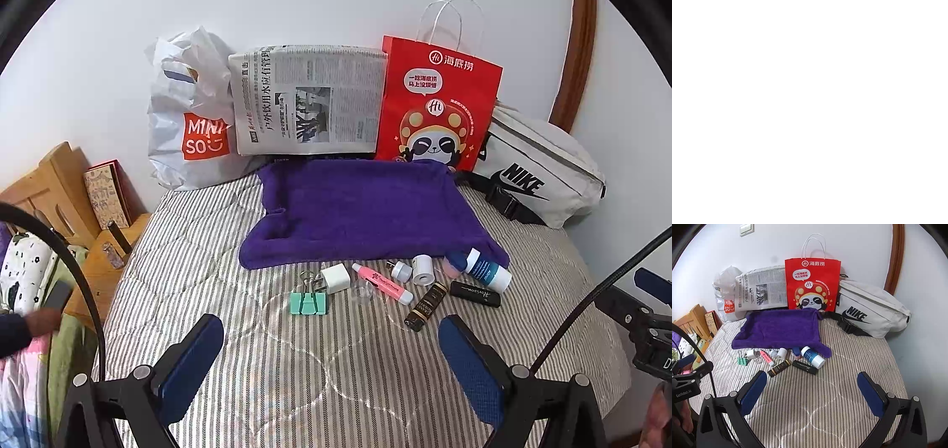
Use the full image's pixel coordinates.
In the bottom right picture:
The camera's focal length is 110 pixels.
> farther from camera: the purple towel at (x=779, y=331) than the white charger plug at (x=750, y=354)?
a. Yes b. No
a. Yes
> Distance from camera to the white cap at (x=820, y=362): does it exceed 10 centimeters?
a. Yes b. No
a. Yes
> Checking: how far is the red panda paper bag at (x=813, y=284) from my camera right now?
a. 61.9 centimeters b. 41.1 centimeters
b. 41.1 centimeters
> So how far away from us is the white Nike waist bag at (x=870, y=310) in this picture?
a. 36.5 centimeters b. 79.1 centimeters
a. 36.5 centimeters
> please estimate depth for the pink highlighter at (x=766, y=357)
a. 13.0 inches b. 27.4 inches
a. 13.0 inches
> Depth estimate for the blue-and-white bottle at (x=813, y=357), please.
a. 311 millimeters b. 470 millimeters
a. 311 millimeters
